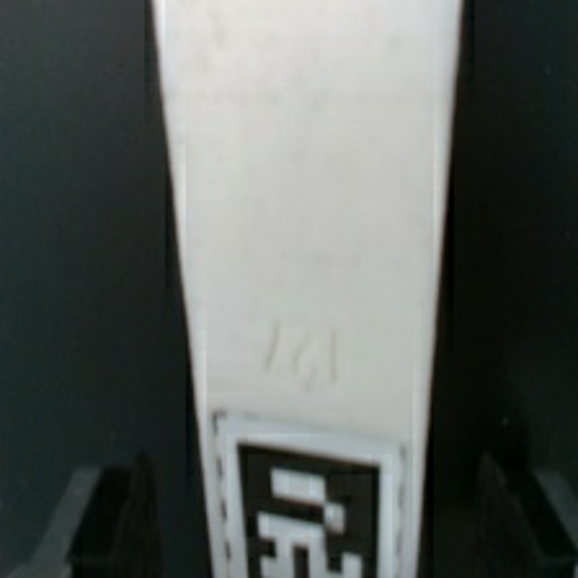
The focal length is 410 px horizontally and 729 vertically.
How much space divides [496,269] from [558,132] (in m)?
0.016

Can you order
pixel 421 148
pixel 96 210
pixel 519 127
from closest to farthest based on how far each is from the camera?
pixel 421 148
pixel 519 127
pixel 96 210

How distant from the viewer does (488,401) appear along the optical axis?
0.082 m

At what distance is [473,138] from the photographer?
0.069 meters

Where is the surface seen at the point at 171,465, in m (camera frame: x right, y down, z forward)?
(-0.031, 0.026, 0.104)

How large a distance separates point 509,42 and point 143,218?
2.78 inches

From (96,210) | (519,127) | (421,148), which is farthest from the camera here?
(96,210)

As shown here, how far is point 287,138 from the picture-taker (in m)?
0.043

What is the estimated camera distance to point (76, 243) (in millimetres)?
92

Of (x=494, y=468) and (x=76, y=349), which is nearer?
(x=494, y=468)

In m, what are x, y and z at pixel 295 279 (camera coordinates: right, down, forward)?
(0.000, 0.000, 0.048)

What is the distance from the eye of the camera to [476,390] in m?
0.082

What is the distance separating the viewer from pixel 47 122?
8.5 centimetres

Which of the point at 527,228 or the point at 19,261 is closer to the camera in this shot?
the point at 527,228

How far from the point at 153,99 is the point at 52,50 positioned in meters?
0.021

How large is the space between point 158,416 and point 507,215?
80 mm

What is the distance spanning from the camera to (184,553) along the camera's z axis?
4.43 inches

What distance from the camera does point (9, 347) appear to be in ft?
0.343

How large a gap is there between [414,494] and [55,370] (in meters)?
0.091

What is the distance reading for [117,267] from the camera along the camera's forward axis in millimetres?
91

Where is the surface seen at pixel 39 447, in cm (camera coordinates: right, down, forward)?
(-7.0, 2.5, 11.3)

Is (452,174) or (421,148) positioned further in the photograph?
(452,174)
